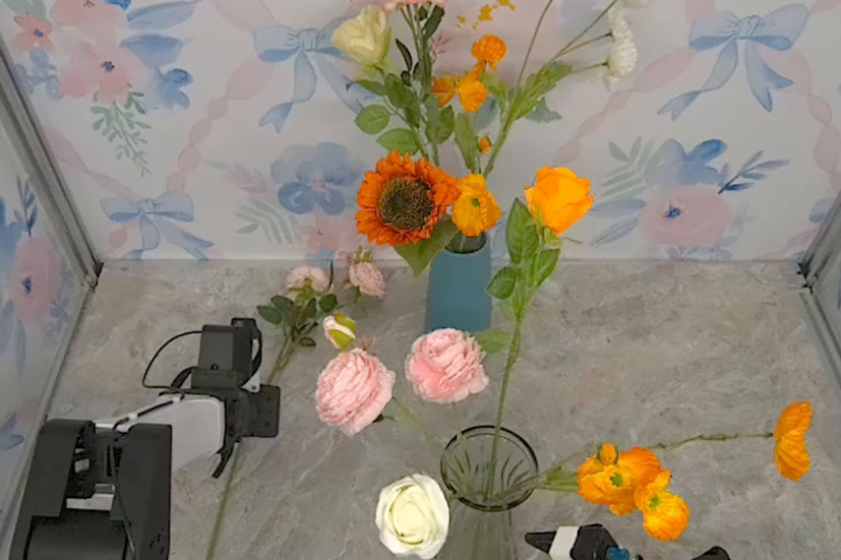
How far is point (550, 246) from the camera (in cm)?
73.9
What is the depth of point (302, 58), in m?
1.001
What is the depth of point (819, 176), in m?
1.133
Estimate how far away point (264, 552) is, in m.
0.928
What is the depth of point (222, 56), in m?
0.987
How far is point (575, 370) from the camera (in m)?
1.110
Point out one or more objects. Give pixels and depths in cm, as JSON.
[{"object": "cream rose stem", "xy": [362, 38], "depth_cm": 84.5}, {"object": "white ranunculus flower stem", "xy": [609, 48], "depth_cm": 85.4}, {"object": "orange poppy flower stem", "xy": [478, 205], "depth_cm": 73.6}]
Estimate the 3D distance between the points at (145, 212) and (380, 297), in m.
0.394
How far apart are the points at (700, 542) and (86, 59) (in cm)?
99.4
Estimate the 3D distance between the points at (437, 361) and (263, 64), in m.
0.540
